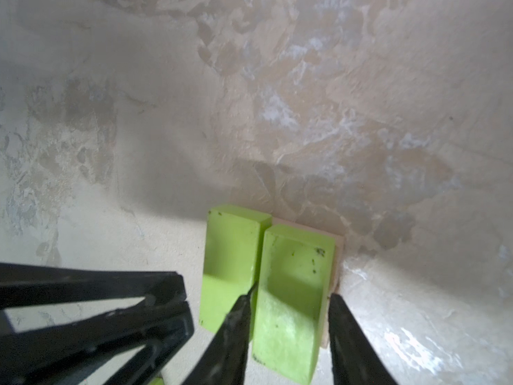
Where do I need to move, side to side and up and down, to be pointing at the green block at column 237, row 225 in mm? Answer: Left 23 mm; up 19 mm.
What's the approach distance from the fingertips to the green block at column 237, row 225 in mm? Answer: 28 mm.
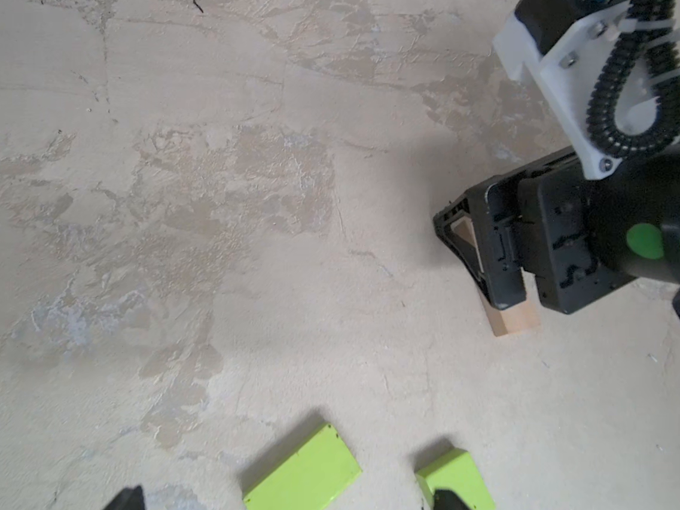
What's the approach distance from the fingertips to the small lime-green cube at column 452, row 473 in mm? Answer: 84 mm.
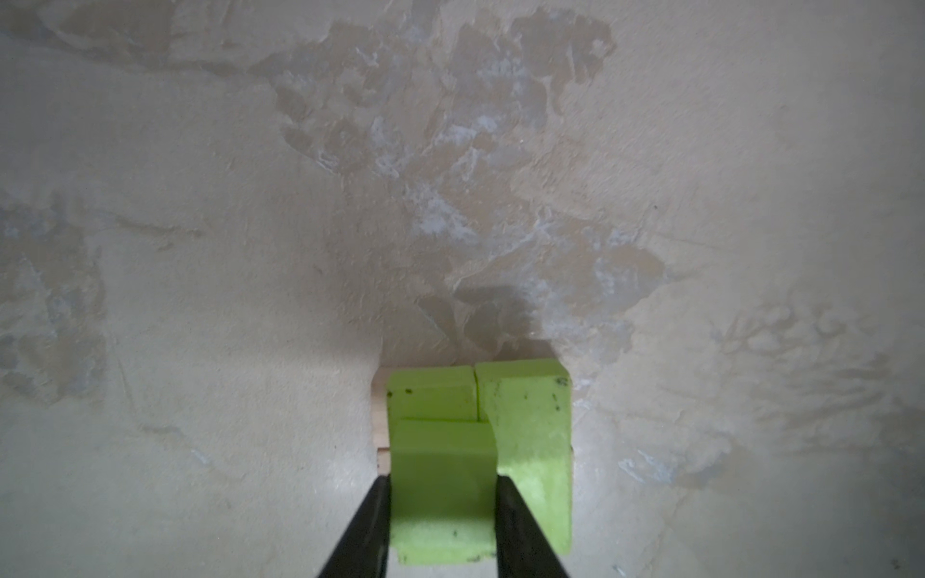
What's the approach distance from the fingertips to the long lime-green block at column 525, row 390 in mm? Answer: 17 mm.
